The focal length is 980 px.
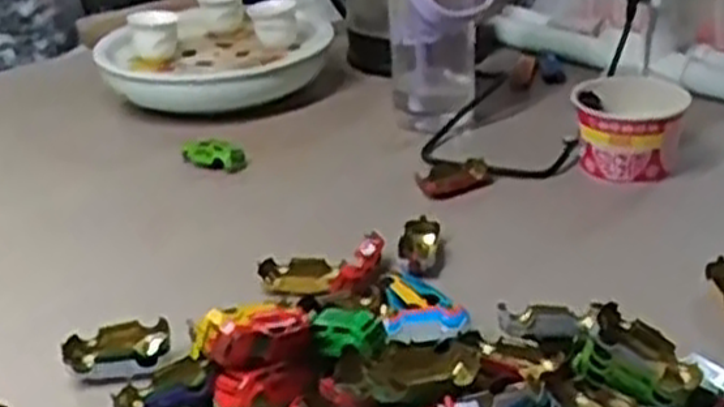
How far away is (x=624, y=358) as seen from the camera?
0.533m

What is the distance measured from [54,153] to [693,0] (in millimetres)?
650

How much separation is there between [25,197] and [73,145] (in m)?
0.102

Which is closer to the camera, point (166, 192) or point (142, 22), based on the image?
point (166, 192)

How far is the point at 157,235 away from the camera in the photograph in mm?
782

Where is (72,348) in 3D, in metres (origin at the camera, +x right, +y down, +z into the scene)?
(-0.180, 0.091, 0.621)

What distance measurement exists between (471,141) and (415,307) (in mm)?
330

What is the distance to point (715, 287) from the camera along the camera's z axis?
2.073 ft

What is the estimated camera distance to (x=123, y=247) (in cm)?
77.0

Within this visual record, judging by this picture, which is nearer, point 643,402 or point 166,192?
point 643,402

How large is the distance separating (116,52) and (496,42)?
0.413 meters

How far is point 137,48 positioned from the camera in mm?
1019

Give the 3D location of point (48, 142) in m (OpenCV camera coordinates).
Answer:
(-0.306, -0.060, 0.971)

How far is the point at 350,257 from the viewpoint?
0.702 meters

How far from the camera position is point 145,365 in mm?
608

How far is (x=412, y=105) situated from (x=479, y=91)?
2.69 inches

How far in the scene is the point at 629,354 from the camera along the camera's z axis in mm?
531

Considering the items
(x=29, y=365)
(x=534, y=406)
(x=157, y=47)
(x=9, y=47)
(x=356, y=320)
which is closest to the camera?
(x=534, y=406)

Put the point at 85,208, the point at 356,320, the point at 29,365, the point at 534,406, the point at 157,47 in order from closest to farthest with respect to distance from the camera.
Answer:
the point at 534,406
the point at 356,320
the point at 29,365
the point at 85,208
the point at 157,47

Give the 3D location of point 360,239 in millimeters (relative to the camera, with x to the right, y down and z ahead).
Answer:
(-1, 26, 718)

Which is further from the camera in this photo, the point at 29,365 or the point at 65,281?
the point at 65,281

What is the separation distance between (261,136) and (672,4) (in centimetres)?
41.0

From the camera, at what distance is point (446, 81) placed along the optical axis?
92.7 centimetres
